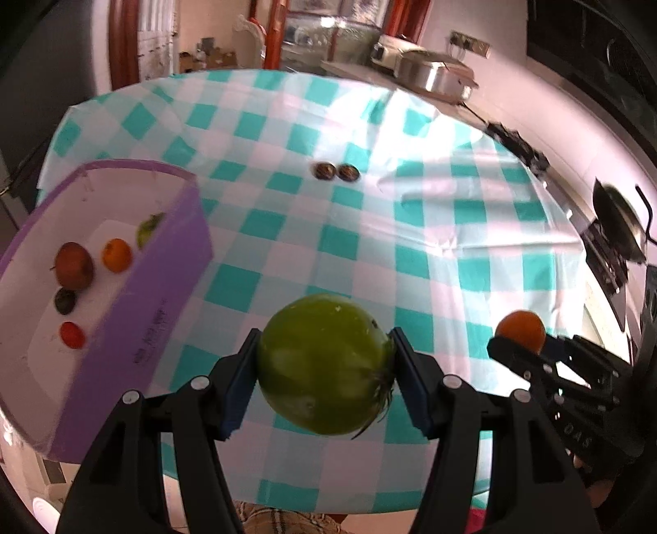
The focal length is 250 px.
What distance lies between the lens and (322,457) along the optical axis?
0.640 feet

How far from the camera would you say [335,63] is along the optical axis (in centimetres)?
92.9

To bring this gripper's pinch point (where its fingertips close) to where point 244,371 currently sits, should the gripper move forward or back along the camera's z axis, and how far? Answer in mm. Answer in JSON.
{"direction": "back", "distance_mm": 49}

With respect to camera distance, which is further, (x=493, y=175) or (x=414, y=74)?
(x=414, y=74)

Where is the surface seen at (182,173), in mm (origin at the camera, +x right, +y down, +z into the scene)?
(-153, -104, 222)

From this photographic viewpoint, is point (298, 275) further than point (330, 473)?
Yes

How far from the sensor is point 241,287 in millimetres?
286

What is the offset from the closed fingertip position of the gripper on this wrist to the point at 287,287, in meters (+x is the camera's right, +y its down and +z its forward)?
(-0.047, -0.016, 0.168)

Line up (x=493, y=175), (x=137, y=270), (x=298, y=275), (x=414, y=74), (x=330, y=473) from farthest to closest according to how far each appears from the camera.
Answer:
(x=414, y=74) → (x=493, y=175) → (x=298, y=275) → (x=330, y=473) → (x=137, y=270)

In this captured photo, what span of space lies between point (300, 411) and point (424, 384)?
42 mm

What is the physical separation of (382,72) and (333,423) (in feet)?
4.587

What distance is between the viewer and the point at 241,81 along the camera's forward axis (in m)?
0.381

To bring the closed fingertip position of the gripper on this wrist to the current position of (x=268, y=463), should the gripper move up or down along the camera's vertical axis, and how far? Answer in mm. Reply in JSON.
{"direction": "down", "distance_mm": 143}

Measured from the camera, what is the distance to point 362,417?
0.254 feet

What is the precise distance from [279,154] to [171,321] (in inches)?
14.09

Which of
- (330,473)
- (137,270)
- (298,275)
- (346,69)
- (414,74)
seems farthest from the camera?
(346,69)

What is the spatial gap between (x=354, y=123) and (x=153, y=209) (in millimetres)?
390

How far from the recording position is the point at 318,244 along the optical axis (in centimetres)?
34.7

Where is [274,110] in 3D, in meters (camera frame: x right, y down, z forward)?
(-0.102, -0.313, 0.412)

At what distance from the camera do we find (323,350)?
77 millimetres

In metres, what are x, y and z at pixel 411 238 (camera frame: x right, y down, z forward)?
(0.136, -0.055, 0.392)

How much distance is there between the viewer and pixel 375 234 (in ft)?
1.249

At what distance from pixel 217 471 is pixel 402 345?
0.079 m

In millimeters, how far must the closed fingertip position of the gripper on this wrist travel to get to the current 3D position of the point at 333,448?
153

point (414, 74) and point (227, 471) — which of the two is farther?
point (414, 74)

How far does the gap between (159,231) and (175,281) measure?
6.8 centimetres

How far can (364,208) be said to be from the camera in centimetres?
41.3
